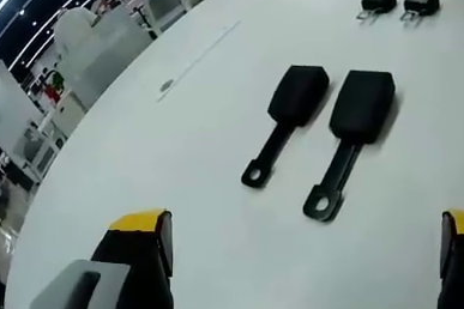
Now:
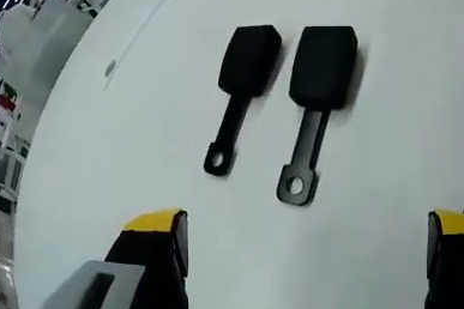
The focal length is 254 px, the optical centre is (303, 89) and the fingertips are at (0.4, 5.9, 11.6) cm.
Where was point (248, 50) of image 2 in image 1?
[298, 86]
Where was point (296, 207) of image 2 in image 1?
[320, 223]
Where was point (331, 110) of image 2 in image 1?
[364, 143]
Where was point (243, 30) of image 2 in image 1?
[296, 68]
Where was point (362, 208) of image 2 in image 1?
[380, 230]
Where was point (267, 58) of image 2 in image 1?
[315, 94]
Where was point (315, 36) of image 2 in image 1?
[358, 79]
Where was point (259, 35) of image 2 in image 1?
[310, 74]
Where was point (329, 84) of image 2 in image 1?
[366, 121]
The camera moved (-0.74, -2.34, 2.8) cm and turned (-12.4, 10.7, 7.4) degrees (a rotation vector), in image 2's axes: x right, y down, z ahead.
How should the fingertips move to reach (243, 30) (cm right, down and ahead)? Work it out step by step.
In image 1: (296, 68)
Lens distortion: too large to triangulate
Depth: about 26.0 cm
Right of the camera: about -6.4 cm
Down from the camera: about -6.3 cm
From the fingertips = (right, down, depth) - fingertips = (-6.4, -6.3, 26.0) - (0.4, 5.9, 11.6) = (-6.8, -12.2, 14.4) cm
Between the fingers? no
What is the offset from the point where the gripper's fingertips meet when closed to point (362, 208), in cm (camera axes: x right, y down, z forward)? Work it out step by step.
In image 1: (380, 230)
Lens distortion: too large to triangulate
Depth: about 16.7 cm
Right of the camera: about 4.3 cm
Down from the camera: about 8.7 cm
From the fingertips = (right, down, depth) - fingertips = (4.3, 8.7, 16.7) - (0.4, 5.9, 11.6) = (3.9, 2.8, 5.1) cm
Between the fingers? no
